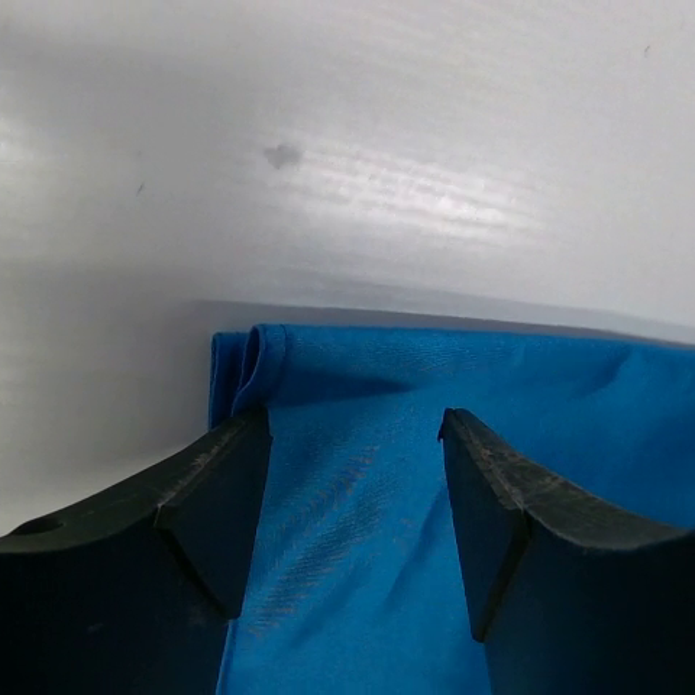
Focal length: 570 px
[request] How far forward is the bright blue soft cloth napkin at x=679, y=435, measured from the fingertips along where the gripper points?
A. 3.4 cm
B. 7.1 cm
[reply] A.
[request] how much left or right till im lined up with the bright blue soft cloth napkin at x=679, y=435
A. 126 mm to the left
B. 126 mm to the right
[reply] B.
